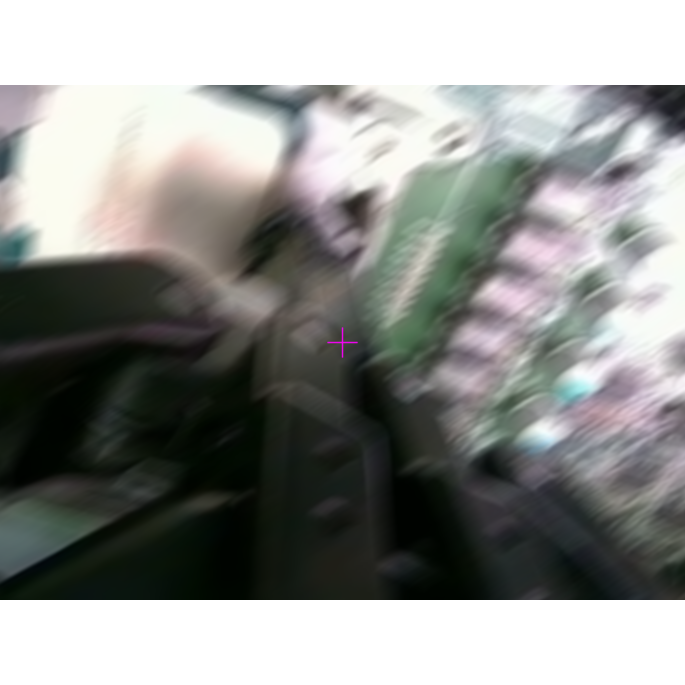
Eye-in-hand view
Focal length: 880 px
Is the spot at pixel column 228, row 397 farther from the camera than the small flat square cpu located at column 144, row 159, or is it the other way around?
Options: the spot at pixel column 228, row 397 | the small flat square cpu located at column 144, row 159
the small flat square cpu located at column 144, row 159
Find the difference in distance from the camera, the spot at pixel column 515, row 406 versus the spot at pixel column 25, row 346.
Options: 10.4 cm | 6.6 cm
10.4 cm
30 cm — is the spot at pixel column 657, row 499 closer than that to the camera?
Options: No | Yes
Yes
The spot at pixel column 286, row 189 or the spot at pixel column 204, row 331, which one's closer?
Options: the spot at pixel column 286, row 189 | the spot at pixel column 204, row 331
the spot at pixel column 204, row 331
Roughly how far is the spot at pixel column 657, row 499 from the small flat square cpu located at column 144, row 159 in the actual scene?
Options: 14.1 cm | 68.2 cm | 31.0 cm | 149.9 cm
14.1 cm
